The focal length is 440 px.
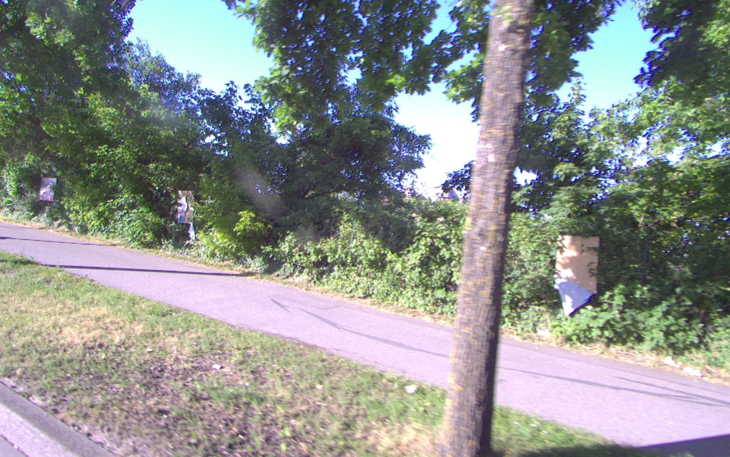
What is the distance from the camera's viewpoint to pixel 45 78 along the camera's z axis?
8864 millimetres

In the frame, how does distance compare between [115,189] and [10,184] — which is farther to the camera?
[10,184]

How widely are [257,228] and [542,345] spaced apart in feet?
20.5

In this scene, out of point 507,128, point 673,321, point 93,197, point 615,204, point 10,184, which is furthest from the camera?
point 10,184

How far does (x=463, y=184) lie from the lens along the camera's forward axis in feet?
32.0

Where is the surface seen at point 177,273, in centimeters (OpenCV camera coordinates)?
(-402, 93, 927)

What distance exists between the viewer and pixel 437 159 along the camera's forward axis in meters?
11.9

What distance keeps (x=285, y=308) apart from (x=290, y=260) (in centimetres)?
266

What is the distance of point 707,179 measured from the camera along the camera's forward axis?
9.29 metres

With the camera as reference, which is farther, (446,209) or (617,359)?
(446,209)

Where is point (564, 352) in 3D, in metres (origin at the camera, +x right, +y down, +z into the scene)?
(2.91, 1.74, 6.38)

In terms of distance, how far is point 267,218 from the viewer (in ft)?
34.2

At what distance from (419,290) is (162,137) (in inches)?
357

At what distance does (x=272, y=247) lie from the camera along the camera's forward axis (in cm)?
943

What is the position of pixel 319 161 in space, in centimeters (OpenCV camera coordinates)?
(-125, -176, 1206)

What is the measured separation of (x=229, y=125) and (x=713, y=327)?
9.91 metres

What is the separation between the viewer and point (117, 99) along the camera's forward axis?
10.2 m

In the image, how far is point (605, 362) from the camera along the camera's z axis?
6.05 metres

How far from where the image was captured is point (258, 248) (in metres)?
10.5

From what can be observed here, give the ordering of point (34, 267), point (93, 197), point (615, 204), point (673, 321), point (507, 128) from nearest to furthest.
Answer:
point (507, 128) → point (673, 321) → point (615, 204) → point (34, 267) → point (93, 197)

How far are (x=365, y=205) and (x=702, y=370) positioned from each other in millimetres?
6160

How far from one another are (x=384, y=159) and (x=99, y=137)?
30.8 ft

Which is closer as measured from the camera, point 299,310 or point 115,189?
point 299,310
